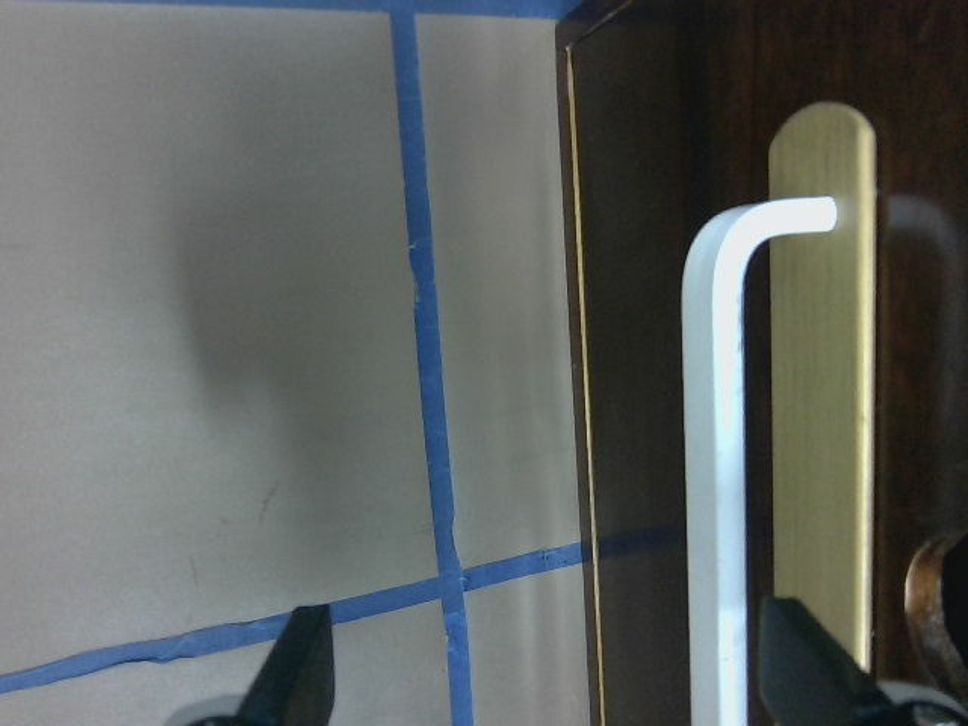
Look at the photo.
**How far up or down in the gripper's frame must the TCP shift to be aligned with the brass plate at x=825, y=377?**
55 mm up

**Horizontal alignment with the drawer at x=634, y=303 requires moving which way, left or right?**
right

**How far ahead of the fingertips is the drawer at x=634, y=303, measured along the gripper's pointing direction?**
105 mm

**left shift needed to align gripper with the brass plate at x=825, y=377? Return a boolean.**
false

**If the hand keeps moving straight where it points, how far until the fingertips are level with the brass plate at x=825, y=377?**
6 mm

